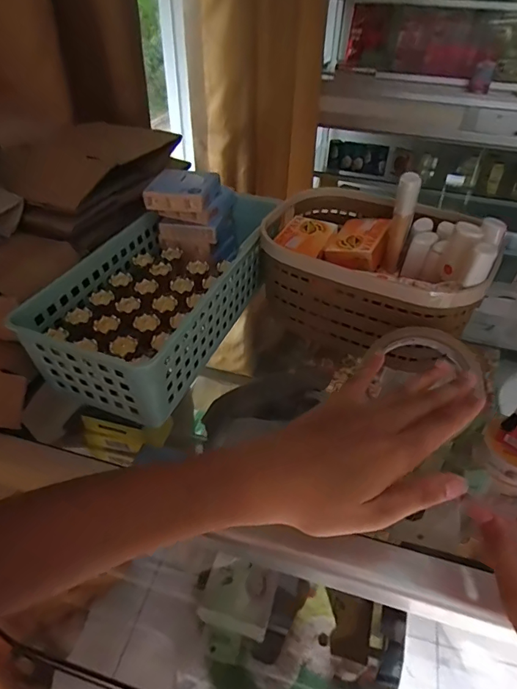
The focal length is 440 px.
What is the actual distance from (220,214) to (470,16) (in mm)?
1615

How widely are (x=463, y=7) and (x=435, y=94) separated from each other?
1.024 feet

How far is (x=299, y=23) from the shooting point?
1146 mm

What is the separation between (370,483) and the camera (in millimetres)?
247

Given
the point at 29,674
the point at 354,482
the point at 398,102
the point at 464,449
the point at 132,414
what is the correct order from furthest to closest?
the point at 398,102
the point at 29,674
the point at 464,449
the point at 132,414
the point at 354,482

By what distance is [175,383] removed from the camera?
372 millimetres

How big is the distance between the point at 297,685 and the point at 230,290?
3.596ft

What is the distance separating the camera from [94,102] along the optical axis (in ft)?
2.06

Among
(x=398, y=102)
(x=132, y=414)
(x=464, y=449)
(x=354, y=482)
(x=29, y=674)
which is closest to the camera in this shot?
(x=354, y=482)

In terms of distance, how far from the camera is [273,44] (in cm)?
101.5

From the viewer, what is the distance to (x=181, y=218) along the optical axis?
19.04 inches

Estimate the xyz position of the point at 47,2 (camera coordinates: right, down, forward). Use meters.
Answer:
(-0.255, -0.414, 0.535)

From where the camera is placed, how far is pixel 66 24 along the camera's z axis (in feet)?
1.83

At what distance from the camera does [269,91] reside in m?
1.06

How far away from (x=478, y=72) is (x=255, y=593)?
1677mm

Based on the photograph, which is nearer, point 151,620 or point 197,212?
point 197,212

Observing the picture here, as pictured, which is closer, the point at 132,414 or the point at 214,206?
the point at 132,414

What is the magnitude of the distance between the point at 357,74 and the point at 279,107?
0.59m

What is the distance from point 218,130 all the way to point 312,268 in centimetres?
76.2

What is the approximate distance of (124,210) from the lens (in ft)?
1.62

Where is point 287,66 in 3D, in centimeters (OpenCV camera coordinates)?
(7.4, -70.9, 112.8)

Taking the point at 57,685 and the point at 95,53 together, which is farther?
the point at 57,685

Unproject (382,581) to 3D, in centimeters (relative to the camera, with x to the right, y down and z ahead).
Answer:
(8.5, 16.3, 30.5)
